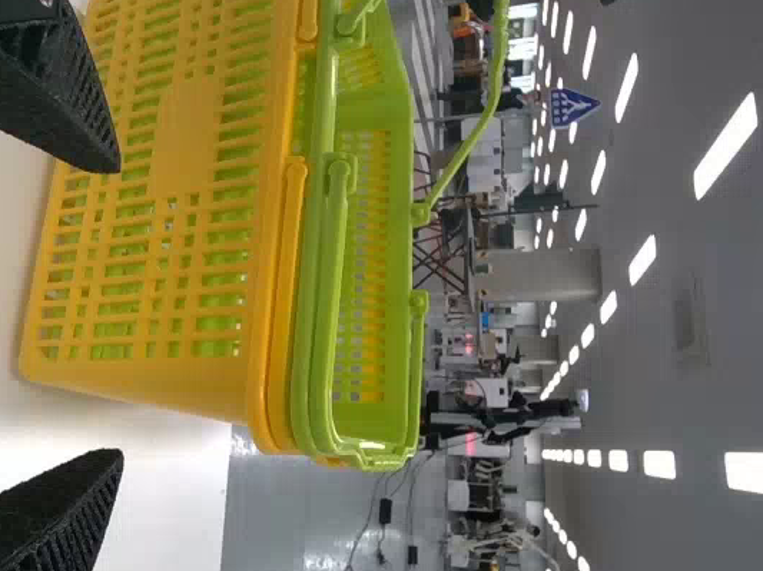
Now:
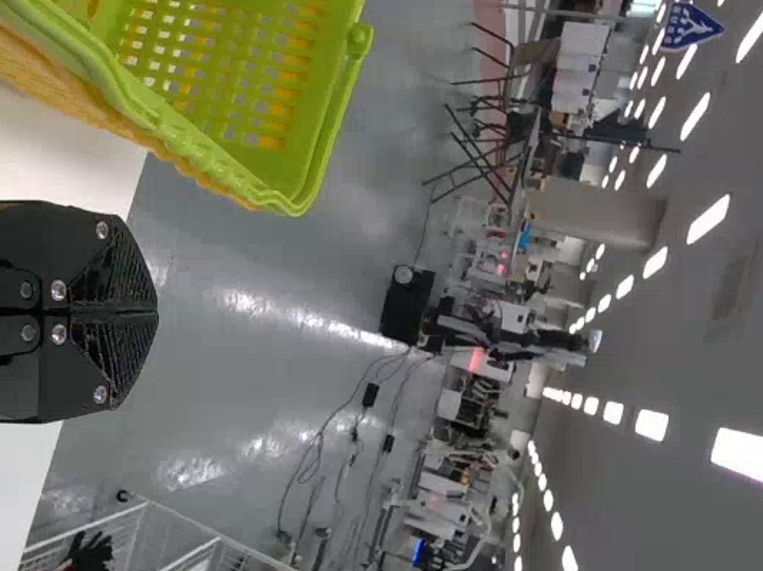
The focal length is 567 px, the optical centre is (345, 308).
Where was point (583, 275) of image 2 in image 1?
[544, 332]
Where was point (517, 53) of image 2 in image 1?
[433, 160]
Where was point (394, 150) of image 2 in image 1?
hidden
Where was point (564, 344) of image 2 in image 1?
[556, 411]
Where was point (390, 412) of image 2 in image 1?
[406, 523]
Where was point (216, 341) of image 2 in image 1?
[236, 505]
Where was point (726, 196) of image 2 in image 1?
[651, 236]
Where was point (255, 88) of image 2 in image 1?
[347, 356]
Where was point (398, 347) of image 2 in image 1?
hidden
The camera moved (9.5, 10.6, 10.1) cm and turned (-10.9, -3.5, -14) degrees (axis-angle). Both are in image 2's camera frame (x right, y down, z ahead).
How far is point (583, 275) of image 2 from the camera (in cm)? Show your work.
Match in image 1: (544, 332)
Lens distortion: small
With the camera's turn undone = (544, 332) rotated by (10.9, 3.5, 14) degrees = (585, 277)
Disparity in x = 585 - 583 = 2 px, too small to triangulate
Depth ≈ 1049.7 cm
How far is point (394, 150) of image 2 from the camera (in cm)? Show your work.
Match in image 1: hidden, so can't triangulate
Depth ≈ 372.2 cm
